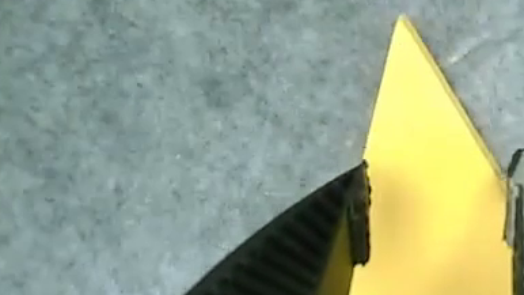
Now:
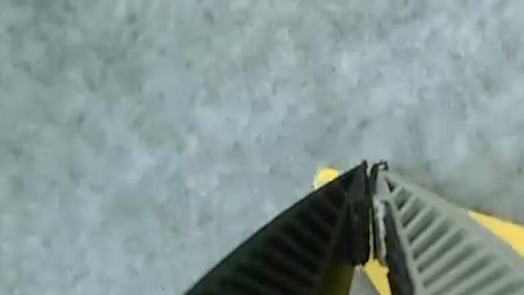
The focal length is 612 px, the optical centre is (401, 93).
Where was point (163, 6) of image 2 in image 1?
[142, 185]
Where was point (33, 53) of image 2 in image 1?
[40, 212]
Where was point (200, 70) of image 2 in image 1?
[167, 235]
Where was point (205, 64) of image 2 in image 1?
[171, 231]
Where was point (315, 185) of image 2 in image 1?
out of view
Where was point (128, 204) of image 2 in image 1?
out of view
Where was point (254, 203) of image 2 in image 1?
out of view
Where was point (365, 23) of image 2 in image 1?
hidden
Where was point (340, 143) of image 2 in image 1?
out of view
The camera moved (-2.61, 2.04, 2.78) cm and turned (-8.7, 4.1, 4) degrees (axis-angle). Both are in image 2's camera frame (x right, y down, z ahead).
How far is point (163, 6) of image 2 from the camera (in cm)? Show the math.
Match in image 1: (142, 185)
Lens distortion: small
Corrected for the turn = (142, 185) rotated by (8.7, -4.1, -4) degrees = (97, 113)
Parallax in y = 113 - 6 = 107 px
Pixels from centre = 113 - 93 = 20 px
Depth = (focal length * move down - pixels from centre * move ahead) / parallax = (612 * 2.04 - 20 * 2.78) / 107 = (1248.48 - 55.6) / 107 = 1192.88 / 107 = 11.1 cm
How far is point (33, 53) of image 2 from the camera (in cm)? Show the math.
Match in image 1: (40, 212)
Lens distortion: small
Corrected for the turn = (40, 212) rotated by (8.7, -4.1, -4) degrees = (-7, 148)
Parallax in y = 148 - 53 = 95 px
Pixels from centre = 148 - 93 = 55 px
Depth = (focal length * move down - pixels from centre * move ahead) / parallax = (612 * 2.04 - 55 * 2.78) / 95 = (1248.48 - 152.9) / 95 = 1095.58 / 95 = 11.5 cm
